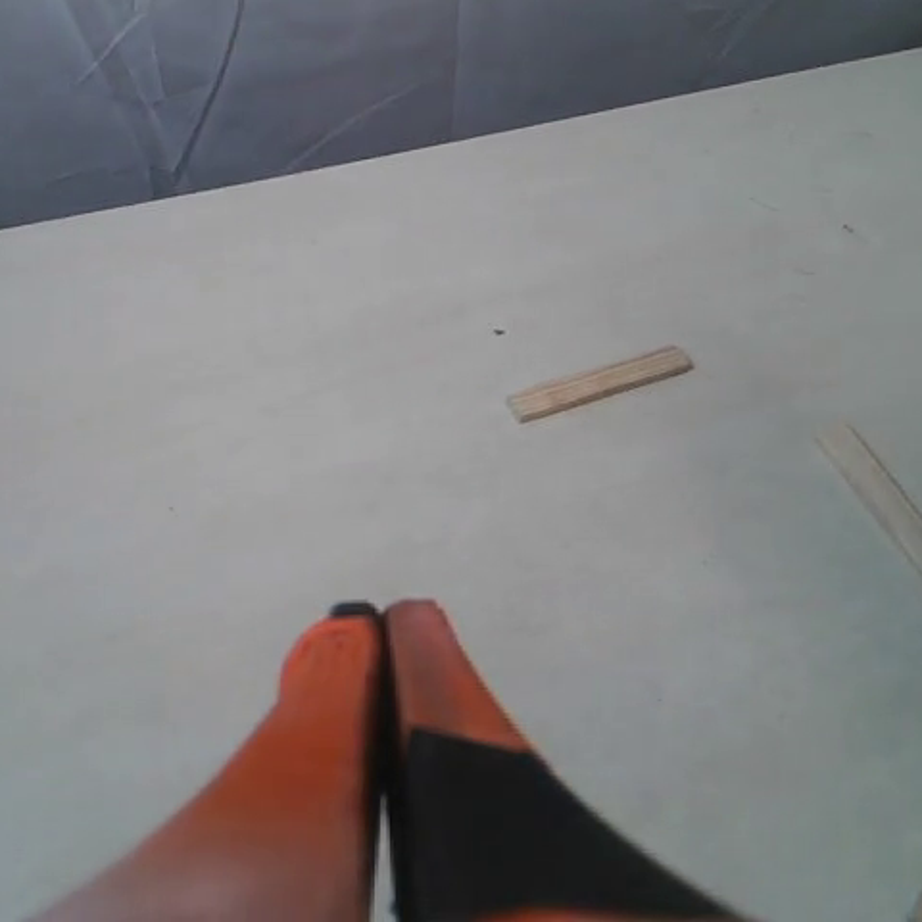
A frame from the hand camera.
Input: I need the approach-axis distance from the fingertips to the wooden stick seen at [569, 392].
Output: About 0.411 meters
Input: Can you confirm the wooden stick seen at [569, 392] lies to the right of the end effector?
Output: Yes
